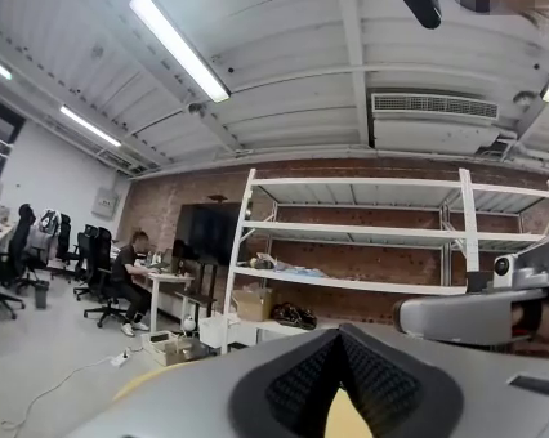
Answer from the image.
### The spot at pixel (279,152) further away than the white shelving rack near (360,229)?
Yes.

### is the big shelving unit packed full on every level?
no, it's mostly empty

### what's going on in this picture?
a wide view of an office or workshop with a mostly empty metal rack against a brick wall, someone sitting at a desk, some office chairs and part of a gripper up close.

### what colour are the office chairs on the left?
black

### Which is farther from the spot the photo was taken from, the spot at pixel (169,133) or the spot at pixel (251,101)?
The spot at pixel (169,133).

